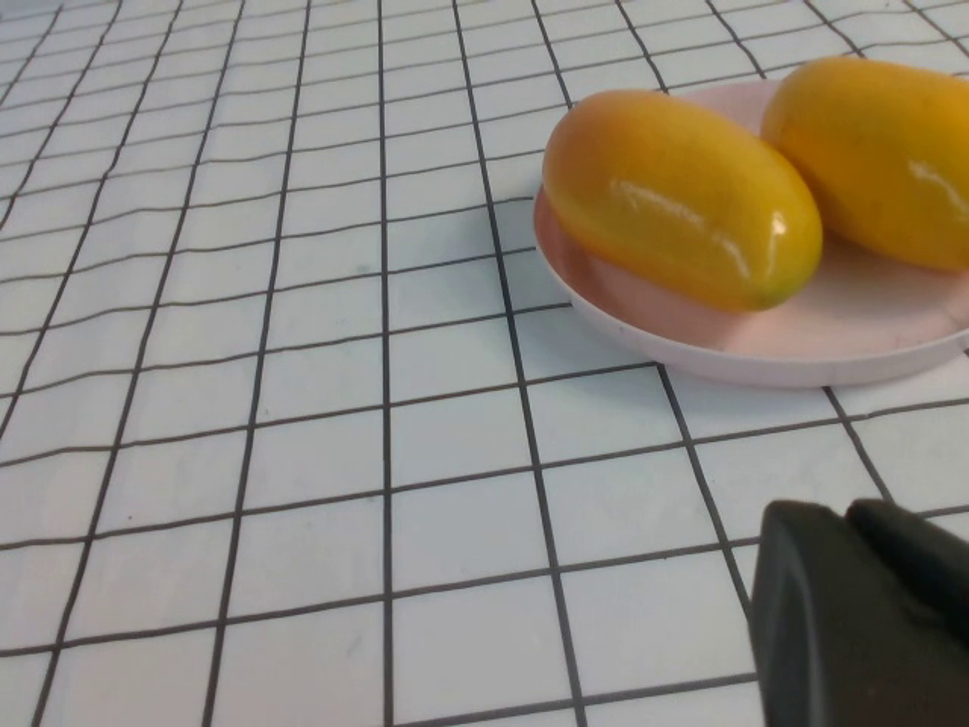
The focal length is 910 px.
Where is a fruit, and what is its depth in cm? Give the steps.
Location: (663, 188)
Edge pixels: (550, 138), (818, 257)
Apparent size = sqrt((818 - 550)^2 + (257 - 138)^2) = 293 px
Real size ≈ 10.5 cm
Depth = focal length * real size / apparent size = 910 * 10.5 / 293 = 32.6 cm
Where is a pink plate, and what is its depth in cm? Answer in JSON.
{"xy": [872, 318], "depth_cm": 30.7}
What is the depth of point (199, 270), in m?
0.399
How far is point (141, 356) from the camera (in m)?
0.359
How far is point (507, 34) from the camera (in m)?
0.538
